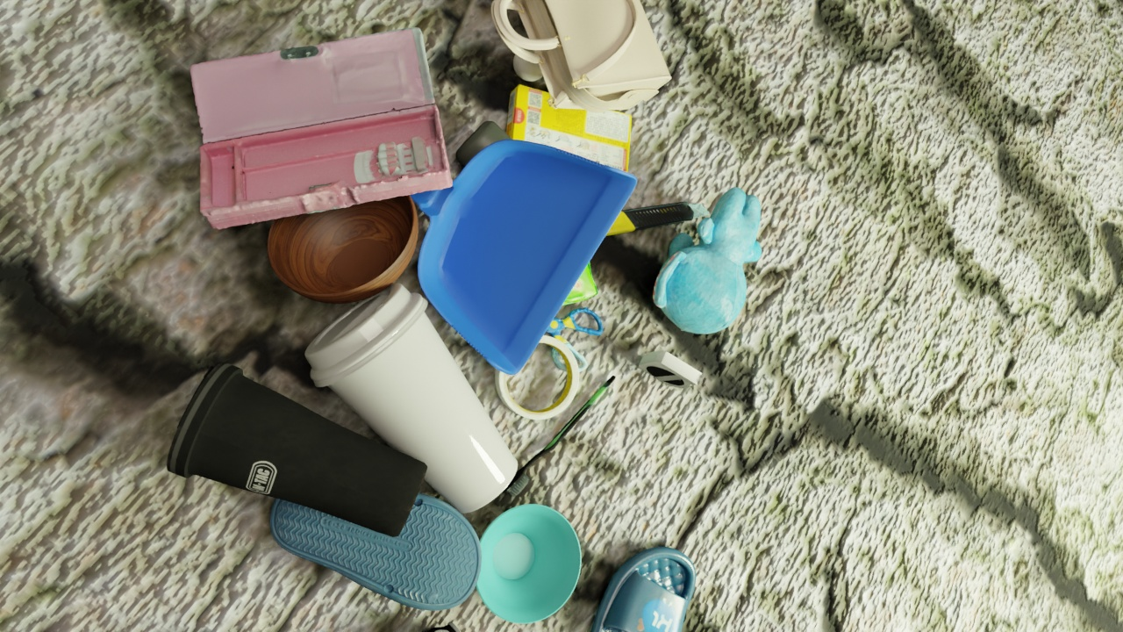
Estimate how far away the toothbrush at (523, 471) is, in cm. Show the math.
Opposite edges: (610, 376), (507, 496)
Real size parallel to the image plane ~ 18.0 cm
Apparent size = sqrt((610 - 507)**2 + (496 - 376)**2) = 158 px
Focal length ~ 810 px
Depth = focal length * real size / apparent size = 810 * 18.0 / 158 = 92.3 cm
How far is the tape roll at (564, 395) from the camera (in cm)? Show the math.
Opposite edges: (507, 407), (574, 355)
Real size parallel to the image plane ~ 9.5 cm
Apparent size = sqrt((574 - 507)**2 + (407 - 355)**2) = 85 px
Depth = focal length * real size / apparent size = 810 * 9.5 / 85 = 90.5 cm
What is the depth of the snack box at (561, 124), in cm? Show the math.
Opposite edges: (508, 107), (630, 141)
Real size parallel to the image plane ~ 14.9 cm
Apparent size = sqrt((630 - 508)**2 + (141 - 107)**2) = 127 px
Depth = focal length * real size / apparent size = 810 * 14.9 / 127 = 95.0 cm
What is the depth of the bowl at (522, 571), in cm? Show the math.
Opposite edges: (527, 503), (527, 623)
Real size parallel to the image plane ~ 12.9 cm
Apparent size = 623 - 503 = 120 px
Depth = focal length * real size / apparent size = 810 * 12.9 / 120 = 87.1 cm
